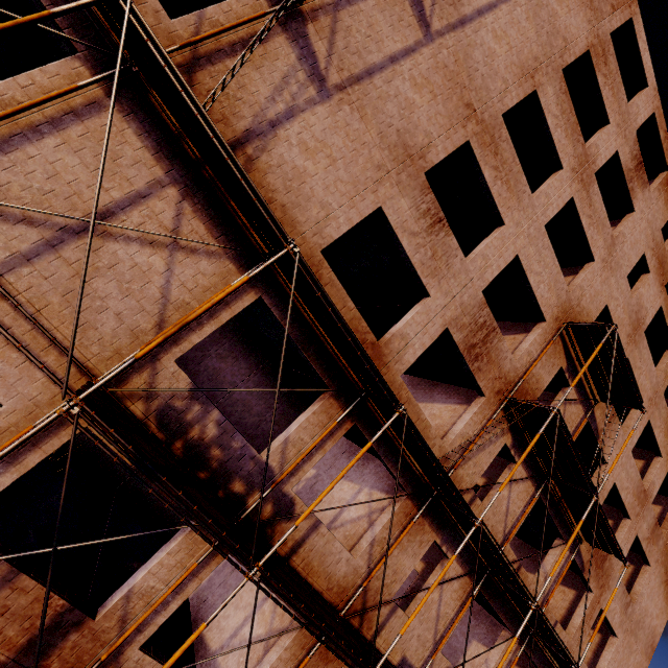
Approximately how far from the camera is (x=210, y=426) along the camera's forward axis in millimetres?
6969

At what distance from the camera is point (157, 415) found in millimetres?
6504

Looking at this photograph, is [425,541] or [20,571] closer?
[20,571]

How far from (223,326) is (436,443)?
9904 mm

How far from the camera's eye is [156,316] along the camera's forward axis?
642 centimetres

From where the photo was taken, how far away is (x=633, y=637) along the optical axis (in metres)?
16.7

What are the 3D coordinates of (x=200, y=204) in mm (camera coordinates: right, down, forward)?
(-2669, -2606, 6699)

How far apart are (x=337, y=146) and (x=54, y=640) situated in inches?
446

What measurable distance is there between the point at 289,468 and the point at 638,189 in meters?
18.9

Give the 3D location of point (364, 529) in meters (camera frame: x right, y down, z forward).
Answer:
(0.91, 5.78, 9.86)

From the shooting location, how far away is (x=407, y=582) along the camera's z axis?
64.9ft

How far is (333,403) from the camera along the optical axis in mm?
8281

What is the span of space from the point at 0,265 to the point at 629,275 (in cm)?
2374

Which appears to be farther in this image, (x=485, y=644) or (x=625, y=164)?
(x=485, y=644)

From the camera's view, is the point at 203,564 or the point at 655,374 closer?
the point at 203,564

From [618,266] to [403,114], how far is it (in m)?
12.2

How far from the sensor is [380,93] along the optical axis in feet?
27.9

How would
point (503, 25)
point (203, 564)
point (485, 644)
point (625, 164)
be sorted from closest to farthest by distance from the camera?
point (203, 564) → point (503, 25) → point (625, 164) → point (485, 644)

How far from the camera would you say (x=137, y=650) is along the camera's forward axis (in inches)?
257

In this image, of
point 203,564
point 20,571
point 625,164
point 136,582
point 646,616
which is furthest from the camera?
point 646,616

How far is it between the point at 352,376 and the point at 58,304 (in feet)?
19.5

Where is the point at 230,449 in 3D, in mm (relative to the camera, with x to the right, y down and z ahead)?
(-2231, 2478, 7176)

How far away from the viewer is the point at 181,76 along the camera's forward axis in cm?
489
